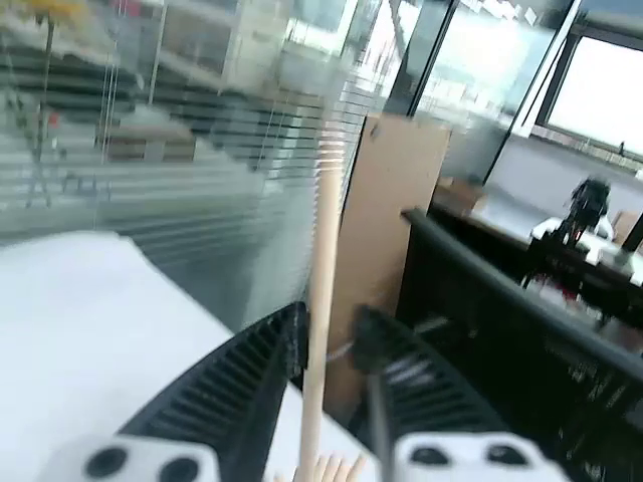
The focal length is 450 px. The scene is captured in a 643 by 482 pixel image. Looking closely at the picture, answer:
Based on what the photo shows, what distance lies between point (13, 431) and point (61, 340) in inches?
4.33

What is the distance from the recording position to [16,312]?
47.0 cm

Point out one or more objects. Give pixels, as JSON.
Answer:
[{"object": "single wooden chopstick", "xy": [322, 252]}]

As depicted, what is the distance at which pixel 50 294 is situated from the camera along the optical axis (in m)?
0.51

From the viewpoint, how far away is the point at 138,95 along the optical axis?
656 millimetres

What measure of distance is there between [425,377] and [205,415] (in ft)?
0.15

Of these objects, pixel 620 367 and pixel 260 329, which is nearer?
pixel 260 329

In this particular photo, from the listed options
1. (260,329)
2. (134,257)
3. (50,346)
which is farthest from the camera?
(134,257)

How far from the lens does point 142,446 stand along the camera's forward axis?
0.07 m

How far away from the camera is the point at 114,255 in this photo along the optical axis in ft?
2.00

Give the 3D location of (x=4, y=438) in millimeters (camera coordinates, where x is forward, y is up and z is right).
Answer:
(356, -157, -259)

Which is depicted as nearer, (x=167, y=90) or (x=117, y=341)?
(x=117, y=341)

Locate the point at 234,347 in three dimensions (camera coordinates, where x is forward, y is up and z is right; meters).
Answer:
(0.108, -0.025, -0.023)

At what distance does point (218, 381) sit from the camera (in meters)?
0.10

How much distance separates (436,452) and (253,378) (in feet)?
0.14

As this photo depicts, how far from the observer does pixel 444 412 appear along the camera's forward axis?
0.292 ft

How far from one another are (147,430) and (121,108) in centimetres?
66.1

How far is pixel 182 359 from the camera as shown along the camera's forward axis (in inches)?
19.12
